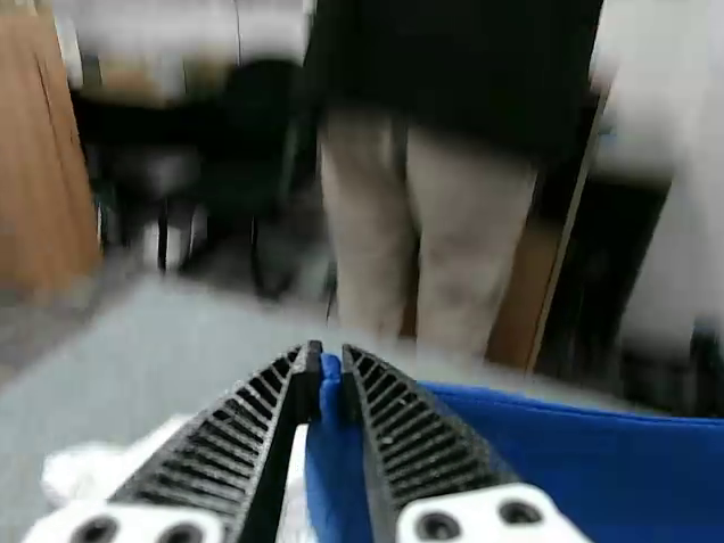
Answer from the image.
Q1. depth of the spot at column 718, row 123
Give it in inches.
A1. ~48.9 inches

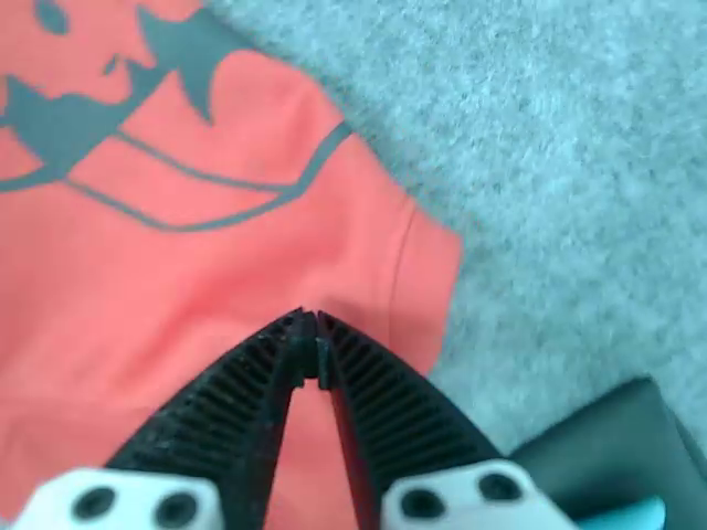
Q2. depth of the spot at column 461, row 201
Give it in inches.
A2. ~6.5 inches

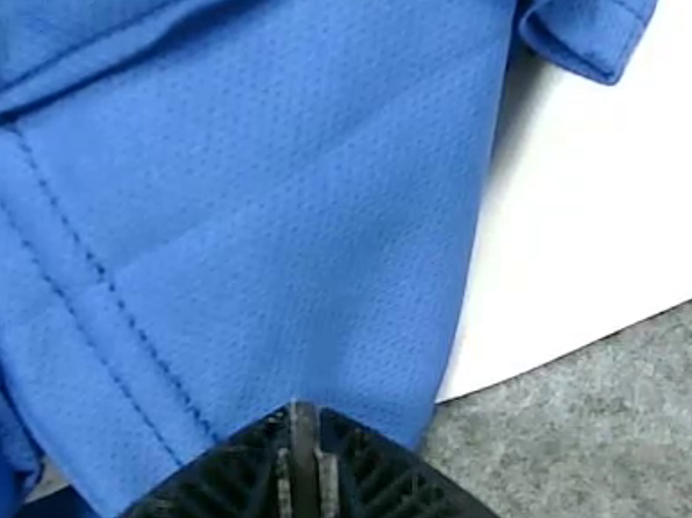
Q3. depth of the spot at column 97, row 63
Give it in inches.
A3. ~4.0 inches

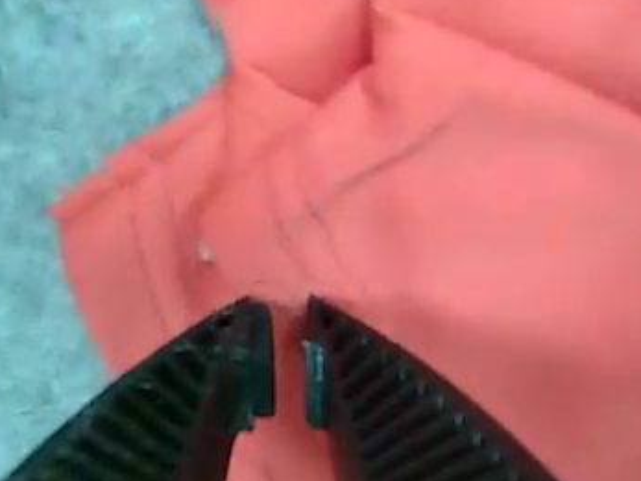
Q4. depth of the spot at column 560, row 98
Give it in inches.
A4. ~4.7 inches

